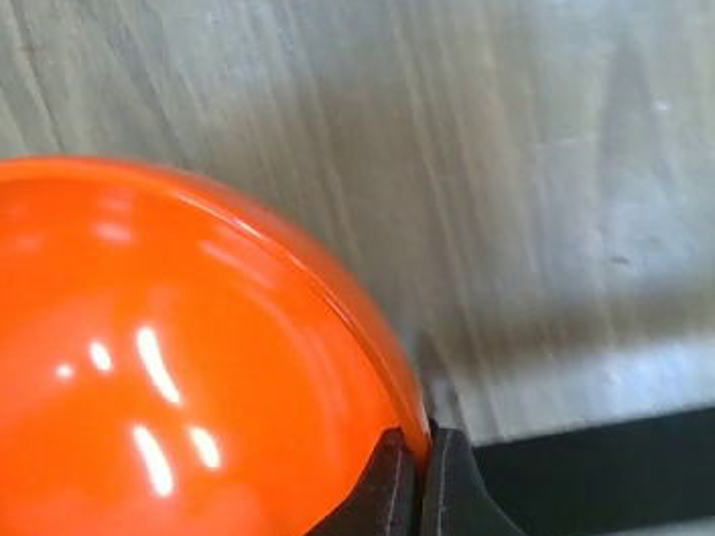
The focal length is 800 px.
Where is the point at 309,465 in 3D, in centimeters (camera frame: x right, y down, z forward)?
(-0.9, 4.0, 16.1)

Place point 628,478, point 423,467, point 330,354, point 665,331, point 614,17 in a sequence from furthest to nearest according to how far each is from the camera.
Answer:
point 665,331 → point 614,17 → point 628,478 → point 330,354 → point 423,467

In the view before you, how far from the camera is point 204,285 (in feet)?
0.517

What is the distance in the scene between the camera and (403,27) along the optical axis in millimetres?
208

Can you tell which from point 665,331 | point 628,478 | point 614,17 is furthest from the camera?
point 665,331

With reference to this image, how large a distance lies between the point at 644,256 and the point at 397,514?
0.142 meters

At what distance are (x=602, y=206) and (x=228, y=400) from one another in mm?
112

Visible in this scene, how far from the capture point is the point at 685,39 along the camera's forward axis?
197mm

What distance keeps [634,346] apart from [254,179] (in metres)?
0.117

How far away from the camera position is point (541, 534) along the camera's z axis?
16.6 centimetres

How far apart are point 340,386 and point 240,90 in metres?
0.099

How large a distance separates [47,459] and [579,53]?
0.156 meters

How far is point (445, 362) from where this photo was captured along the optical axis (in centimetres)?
23.3

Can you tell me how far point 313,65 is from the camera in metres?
0.215

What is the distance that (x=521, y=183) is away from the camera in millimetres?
214

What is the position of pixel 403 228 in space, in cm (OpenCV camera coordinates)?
(1.3, -1.1, 22.3)

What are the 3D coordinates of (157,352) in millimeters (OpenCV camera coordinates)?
(-40, 17, 167)

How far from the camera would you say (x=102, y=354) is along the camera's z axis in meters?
0.168

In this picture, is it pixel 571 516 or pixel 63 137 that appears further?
pixel 63 137

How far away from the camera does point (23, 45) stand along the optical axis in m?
0.226

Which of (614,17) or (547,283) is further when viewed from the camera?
(547,283)
